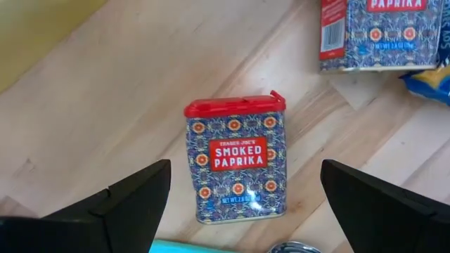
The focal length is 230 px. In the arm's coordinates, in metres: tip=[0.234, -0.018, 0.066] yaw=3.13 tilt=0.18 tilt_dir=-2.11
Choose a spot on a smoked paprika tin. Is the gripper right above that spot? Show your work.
Smoked paprika tin: pixel (235, 127)
Where the gripper would land: (237, 146)
Offset right in the image: about -0.001 m
Offset up in the image: about 0.012 m
Image right, in the arm's axes = (cos(yaw), sin(yaw)) = (cos(3.13), sin(3.13)) = (-1.000, 0.012)
Image up, in the arm's axes = (-sin(yaw), cos(yaw)) = (-0.012, -1.000)
Move = offset right * image right + offset up * image up = -0.001 * (-1.000, 0.012) + 0.012 * (-0.012, -1.000) = (0.001, -0.012) m
Goal = tip + move = (0.234, -0.018) + (0.001, -0.012) = (0.235, -0.030) m
Distance to move = sqrt(0.001^2 + (-0.012)^2) = 0.012 m
Lined up (within 0.02 m)? 0.012 < 0.02, so yes
